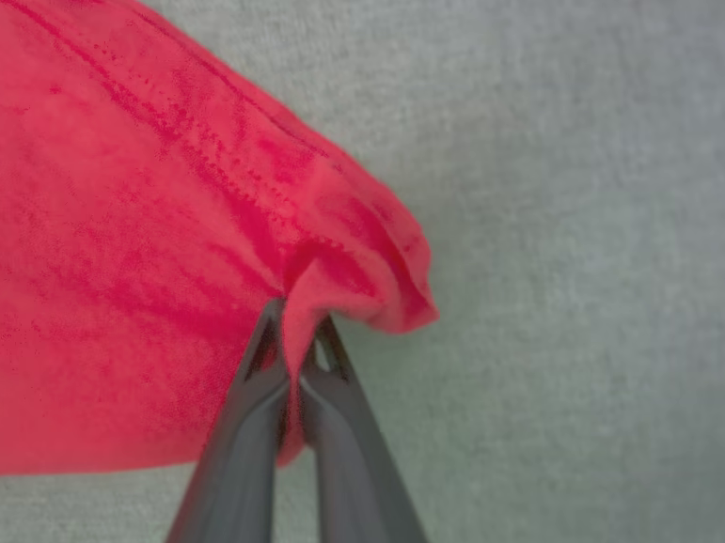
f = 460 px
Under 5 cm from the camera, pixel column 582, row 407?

no

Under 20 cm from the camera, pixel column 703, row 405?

yes

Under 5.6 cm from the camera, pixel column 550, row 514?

no

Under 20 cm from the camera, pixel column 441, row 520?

yes

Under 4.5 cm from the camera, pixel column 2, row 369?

no

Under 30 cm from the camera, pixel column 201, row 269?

yes

